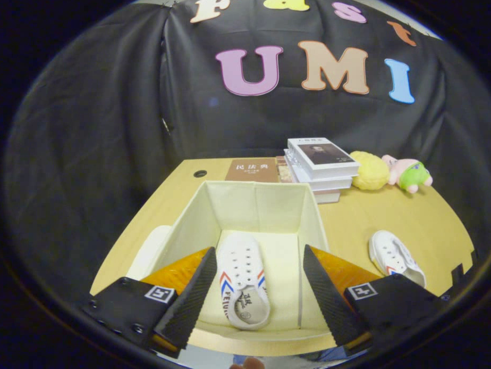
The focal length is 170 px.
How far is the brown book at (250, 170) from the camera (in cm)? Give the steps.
Real size ≈ 17.5 cm
Edge pixels: (228, 170), (277, 170)
Size in the image = 277 − 228 = 49 px
Distance from the camera = focal length × real size / size in the image = 170 × 17.5 / 49 = 60.7 cm
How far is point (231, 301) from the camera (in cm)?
20.3
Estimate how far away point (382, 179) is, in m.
0.471
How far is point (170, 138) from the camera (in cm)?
85.0
